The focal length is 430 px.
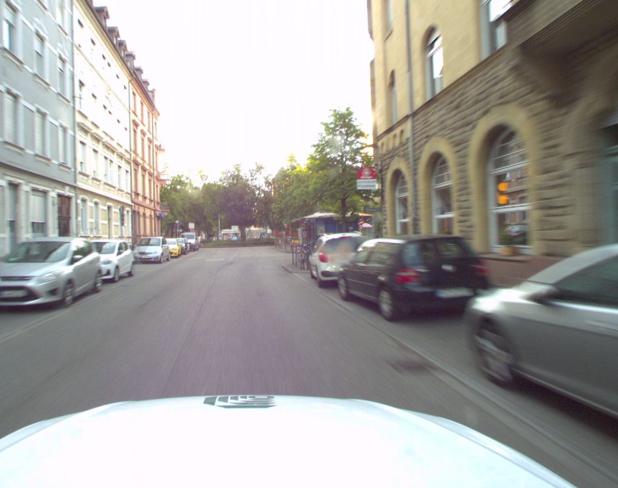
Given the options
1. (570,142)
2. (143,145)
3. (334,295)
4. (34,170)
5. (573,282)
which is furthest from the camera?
(143,145)

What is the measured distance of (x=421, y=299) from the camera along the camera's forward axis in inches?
292

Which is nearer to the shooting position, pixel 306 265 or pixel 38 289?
pixel 38 289

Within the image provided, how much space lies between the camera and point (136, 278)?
1588 cm

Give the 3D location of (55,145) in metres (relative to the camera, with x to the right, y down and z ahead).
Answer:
(-12.62, -4.81, 19.46)

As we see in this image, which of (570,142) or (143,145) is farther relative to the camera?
(143,145)

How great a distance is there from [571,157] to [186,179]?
56.6 metres

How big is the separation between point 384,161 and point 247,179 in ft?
144

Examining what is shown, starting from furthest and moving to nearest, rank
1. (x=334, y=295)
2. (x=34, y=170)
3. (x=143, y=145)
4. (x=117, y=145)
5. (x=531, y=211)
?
(x=143, y=145) → (x=117, y=145) → (x=34, y=170) → (x=334, y=295) → (x=531, y=211)

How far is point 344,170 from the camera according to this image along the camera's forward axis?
33872 mm

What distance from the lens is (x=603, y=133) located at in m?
8.66

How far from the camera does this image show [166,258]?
2610cm

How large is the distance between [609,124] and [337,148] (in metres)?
24.9

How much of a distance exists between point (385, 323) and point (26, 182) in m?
16.2

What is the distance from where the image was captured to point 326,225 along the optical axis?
37049mm

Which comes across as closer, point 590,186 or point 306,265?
point 590,186

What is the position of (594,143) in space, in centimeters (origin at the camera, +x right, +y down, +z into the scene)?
(490, -178, 866)

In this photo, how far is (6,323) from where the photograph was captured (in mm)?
7290

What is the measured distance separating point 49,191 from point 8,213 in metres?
3.54

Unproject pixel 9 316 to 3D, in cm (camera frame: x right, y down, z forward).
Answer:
(-608, 146, 786)

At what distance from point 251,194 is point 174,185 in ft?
37.9

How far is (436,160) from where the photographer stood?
47.9 feet

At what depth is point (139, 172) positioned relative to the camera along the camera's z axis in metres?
38.4
